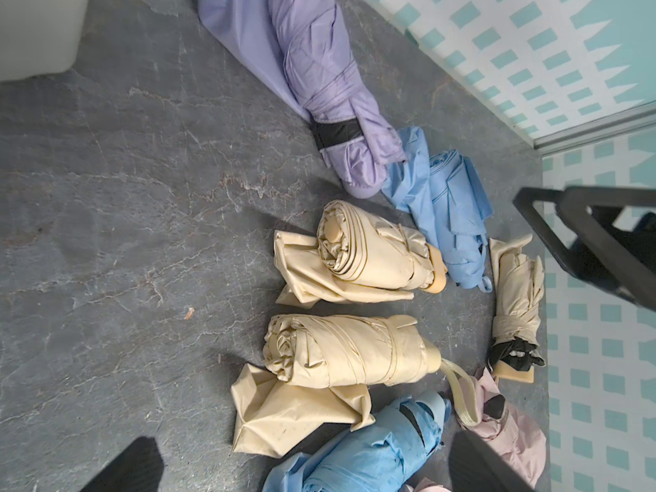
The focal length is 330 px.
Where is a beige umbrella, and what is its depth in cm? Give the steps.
Location: (517, 271)
Opposite edges: (515, 239), (516, 380)
Apparent size = sqrt((516 - 515)**2 + (380 - 239)**2) = 141 px
True size ~ 20.0 cm
Distance = focal length * true size / apparent size = 330 * 20.0 / 141 = 46.8 cm
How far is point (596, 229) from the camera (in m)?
0.198
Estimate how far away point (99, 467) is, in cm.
19.8
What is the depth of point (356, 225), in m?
0.276
